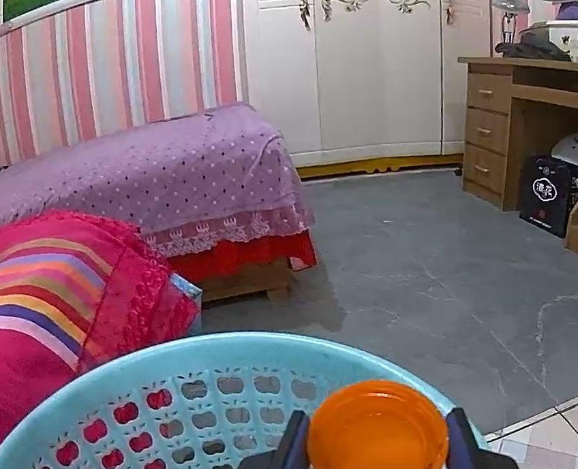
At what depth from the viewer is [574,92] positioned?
130.8 cm

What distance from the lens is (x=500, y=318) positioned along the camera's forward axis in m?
1.03

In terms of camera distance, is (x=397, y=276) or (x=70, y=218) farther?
(x=397, y=276)

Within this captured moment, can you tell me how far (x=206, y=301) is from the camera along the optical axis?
52.11 inches

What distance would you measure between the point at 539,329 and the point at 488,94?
1.28m

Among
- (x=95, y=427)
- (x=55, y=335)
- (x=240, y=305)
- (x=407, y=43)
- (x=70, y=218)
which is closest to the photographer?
(x=95, y=427)

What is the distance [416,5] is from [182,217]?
2.10 m

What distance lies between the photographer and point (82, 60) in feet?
8.57

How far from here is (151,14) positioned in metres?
2.60

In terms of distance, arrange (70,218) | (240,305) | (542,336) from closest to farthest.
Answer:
1. (70,218)
2. (542,336)
3. (240,305)

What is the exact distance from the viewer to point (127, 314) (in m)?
0.44

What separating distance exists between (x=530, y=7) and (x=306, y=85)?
53.40 inches

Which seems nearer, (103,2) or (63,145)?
(103,2)

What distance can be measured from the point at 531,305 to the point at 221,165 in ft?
3.13

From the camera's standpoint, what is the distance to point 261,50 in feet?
7.42

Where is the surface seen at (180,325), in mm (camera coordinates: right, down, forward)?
(-142, 110, 518)

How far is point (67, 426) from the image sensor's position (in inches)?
7.83

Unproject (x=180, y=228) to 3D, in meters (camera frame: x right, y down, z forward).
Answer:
(-0.290, -0.023, 1.096)

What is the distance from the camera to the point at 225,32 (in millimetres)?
2742

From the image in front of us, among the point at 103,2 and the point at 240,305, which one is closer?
the point at 240,305

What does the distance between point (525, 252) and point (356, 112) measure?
1433 millimetres

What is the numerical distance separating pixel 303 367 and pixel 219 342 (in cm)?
5.2

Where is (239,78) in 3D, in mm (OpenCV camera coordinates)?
(-389, -1125, 2882)
